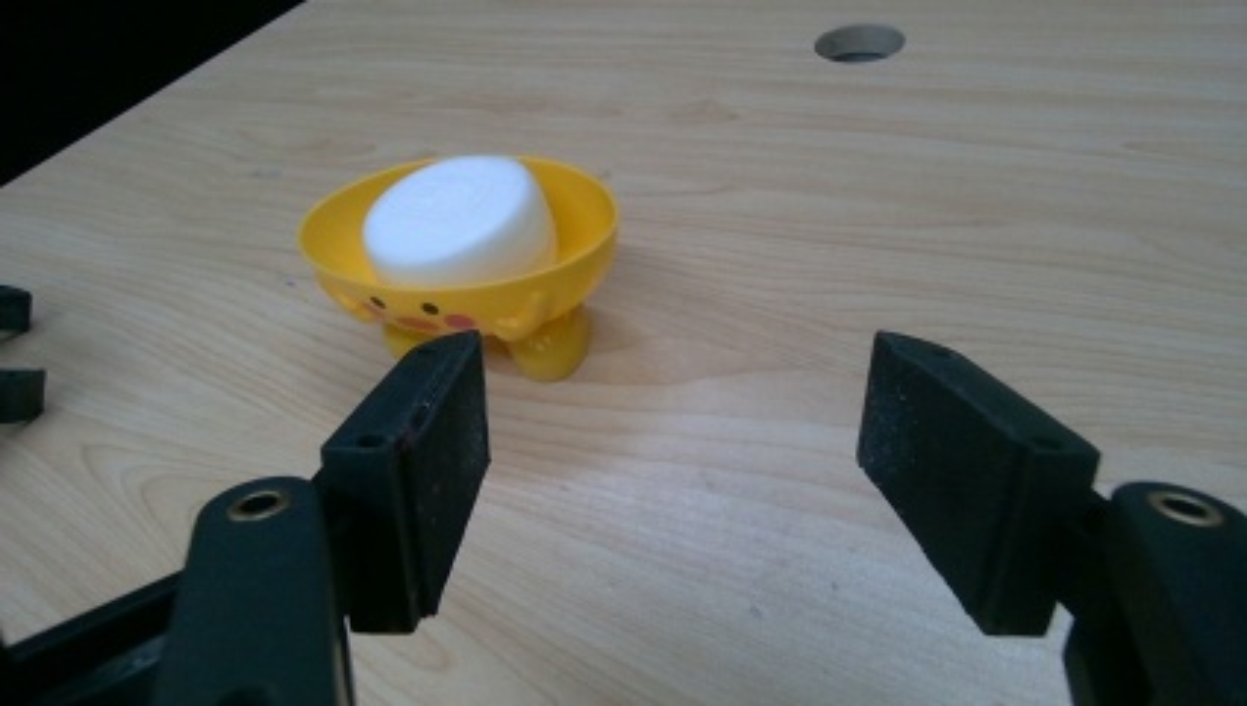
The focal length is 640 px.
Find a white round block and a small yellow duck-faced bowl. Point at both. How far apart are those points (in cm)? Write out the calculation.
White round block: pixel (460, 222), depth ≈ 21.0 cm
Small yellow duck-faced bowl: pixel (510, 310), depth ≈ 20.5 cm
Difference across the image ≈ 3.4 cm
Depth difference = 21.0 - 20.5 = 0.5 cm
Total distance = sqrt(difference across the image^2 + depth difference^2) = sqrt(3.4^2 + 0.5^2) = 3.4 cm
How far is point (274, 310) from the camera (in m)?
0.303
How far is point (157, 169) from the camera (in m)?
0.433
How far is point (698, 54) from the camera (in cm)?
39.6
